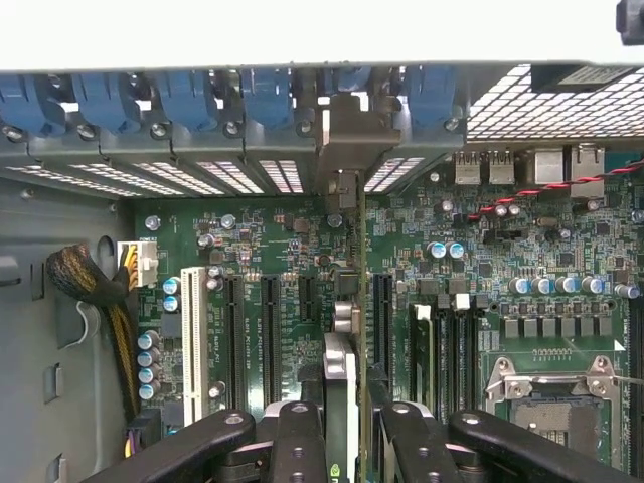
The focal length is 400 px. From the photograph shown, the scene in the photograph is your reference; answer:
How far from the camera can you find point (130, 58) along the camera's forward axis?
2.70 inches

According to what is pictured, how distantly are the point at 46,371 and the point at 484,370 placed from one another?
21.1cm

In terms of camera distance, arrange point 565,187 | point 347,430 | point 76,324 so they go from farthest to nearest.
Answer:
point 565,187
point 76,324
point 347,430

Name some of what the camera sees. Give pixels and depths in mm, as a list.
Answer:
- blue slot clips [182,101]: 97 mm
- empty processor socket [546,400]: 217 mm
- perforated slot covers [152,180]: 159 mm
- gpu [341,393]: 130 mm
- green motherboard [503,262]: 220 mm

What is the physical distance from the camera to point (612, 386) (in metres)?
0.218

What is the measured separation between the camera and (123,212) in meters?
0.218

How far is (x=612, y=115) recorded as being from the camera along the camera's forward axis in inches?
5.87

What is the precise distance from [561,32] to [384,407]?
95mm

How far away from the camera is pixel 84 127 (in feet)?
0.353

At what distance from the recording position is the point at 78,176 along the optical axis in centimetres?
14.3

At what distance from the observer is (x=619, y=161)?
212 millimetres

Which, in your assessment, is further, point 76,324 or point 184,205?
point 184,205

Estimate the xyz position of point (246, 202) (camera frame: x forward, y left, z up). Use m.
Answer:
(0.219, 0.041, 0.024)

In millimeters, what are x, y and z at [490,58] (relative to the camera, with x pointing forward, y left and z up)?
(69, -30, 33)

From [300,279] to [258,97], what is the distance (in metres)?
0.129

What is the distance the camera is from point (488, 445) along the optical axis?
8.9cm

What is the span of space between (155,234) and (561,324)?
0.228 m

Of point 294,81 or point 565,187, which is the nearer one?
point 294,81
